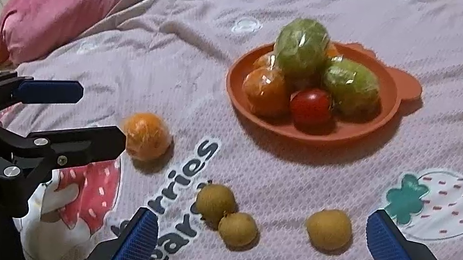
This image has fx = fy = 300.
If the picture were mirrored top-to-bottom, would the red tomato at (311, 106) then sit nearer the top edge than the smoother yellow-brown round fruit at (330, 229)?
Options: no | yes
no
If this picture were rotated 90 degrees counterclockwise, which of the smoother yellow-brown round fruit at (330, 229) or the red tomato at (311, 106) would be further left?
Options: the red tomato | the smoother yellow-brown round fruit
the red tomato
